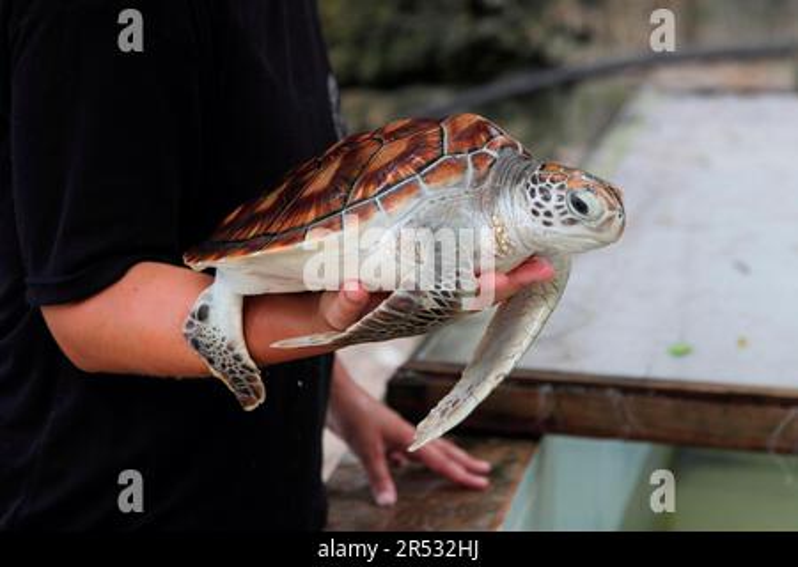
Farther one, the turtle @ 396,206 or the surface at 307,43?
the surface at 307,43
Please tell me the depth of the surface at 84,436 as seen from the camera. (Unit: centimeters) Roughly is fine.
about 144 centimeters
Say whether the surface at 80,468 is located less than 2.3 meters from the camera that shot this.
yes
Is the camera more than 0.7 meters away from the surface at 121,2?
yes
